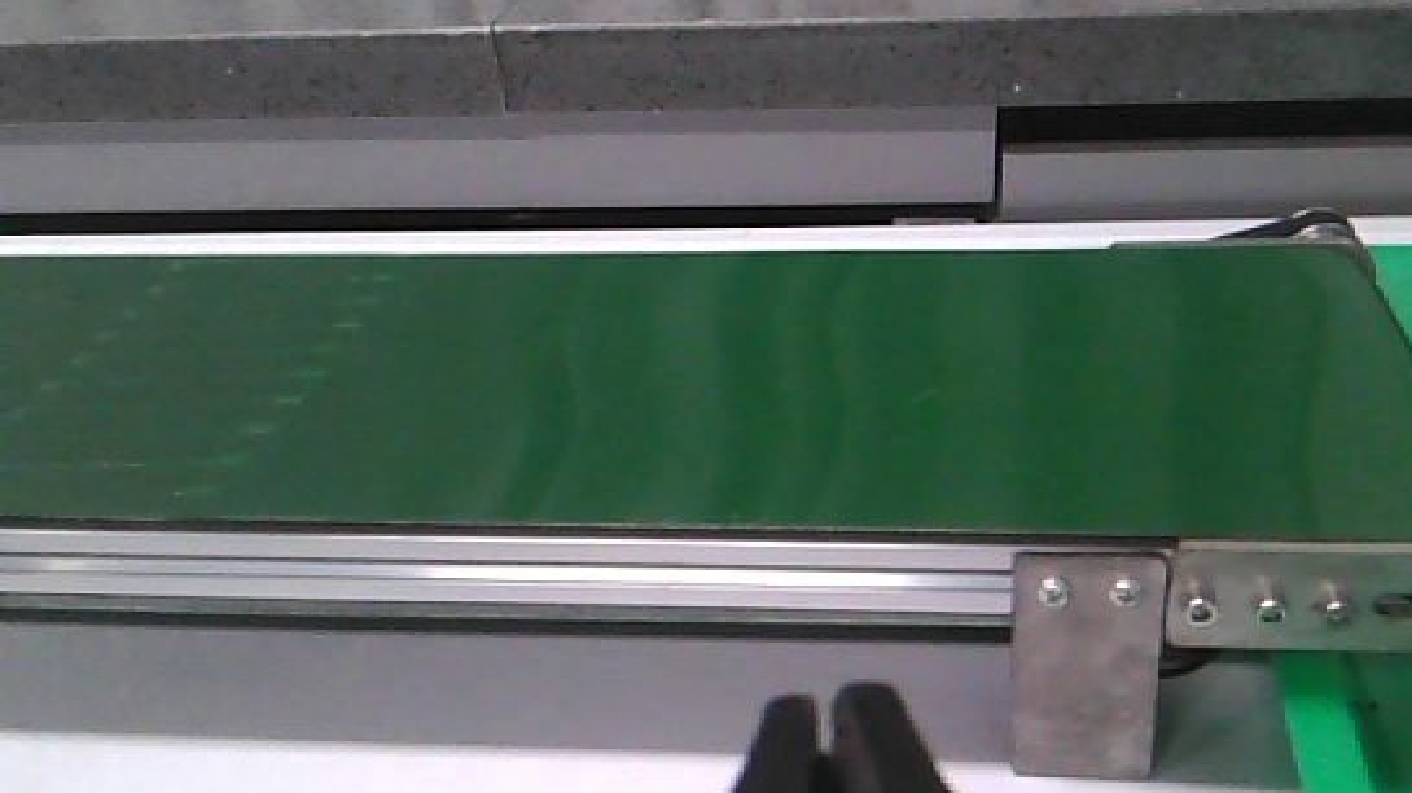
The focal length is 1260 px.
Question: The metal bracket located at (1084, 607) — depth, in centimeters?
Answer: 28.6 cm

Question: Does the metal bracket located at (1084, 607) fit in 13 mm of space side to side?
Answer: No

